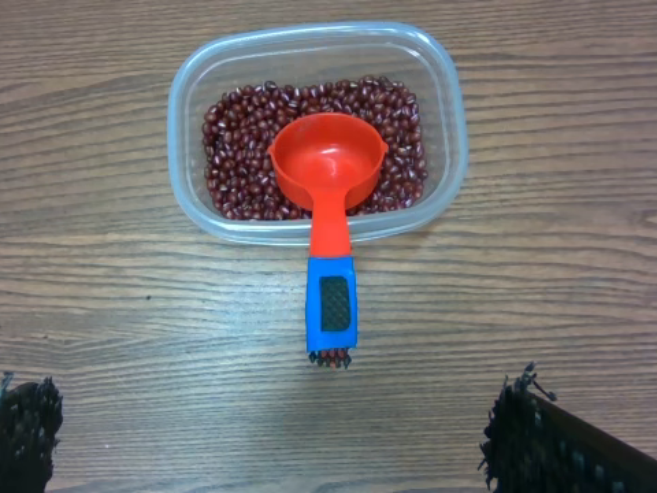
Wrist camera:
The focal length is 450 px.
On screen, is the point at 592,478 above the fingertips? no
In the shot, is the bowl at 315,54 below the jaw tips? no
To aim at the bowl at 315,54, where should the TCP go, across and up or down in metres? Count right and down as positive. (0.02, -0.06)
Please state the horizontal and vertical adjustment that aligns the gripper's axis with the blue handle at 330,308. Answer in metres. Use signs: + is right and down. (0.02, 0.04)
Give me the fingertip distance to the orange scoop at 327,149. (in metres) 0.21
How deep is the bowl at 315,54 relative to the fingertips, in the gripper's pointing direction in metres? 0.21
